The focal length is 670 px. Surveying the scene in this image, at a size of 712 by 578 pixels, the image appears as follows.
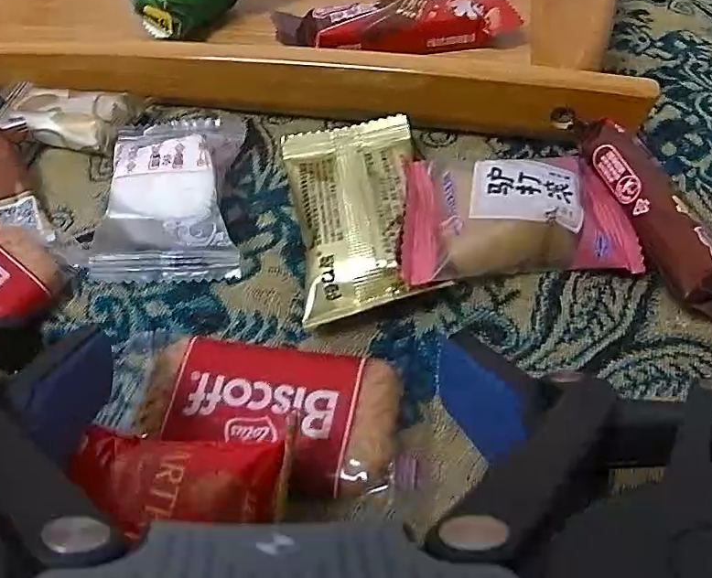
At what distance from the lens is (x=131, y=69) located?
233mm

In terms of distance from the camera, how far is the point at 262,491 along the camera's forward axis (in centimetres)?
11.8

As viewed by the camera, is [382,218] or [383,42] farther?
[383,42]

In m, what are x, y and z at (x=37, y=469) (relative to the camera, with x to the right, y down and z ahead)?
(-0.034, 0.021, 0.068)

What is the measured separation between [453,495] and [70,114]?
18.3 centimetres

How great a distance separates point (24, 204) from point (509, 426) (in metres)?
0.176

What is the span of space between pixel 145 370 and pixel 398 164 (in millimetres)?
96

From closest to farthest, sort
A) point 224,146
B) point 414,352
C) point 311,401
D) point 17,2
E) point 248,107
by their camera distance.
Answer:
point 311,401
point 414,352
point 224,146
point 248,107
point 17,2

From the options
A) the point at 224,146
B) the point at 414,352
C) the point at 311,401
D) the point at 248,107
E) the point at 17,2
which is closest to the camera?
the point at 311,401

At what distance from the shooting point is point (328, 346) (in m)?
0.181

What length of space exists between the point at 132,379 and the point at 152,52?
0.122m

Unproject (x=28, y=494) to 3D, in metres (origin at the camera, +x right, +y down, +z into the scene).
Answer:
(-0.033, 0.023, 0.063)

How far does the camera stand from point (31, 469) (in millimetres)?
68

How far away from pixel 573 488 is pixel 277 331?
12.0 centimetres

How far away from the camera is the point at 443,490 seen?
155 millimetres

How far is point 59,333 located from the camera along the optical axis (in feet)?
0.602

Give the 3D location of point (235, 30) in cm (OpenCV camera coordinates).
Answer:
(-5.0, -10.9, 27.0)

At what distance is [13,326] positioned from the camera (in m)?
0.161

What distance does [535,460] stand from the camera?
76mm

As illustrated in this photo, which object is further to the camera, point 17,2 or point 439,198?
point 17,2

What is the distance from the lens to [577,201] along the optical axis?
179mm

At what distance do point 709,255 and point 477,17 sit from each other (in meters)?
0.132

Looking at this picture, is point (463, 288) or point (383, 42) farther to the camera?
point (383, 42)
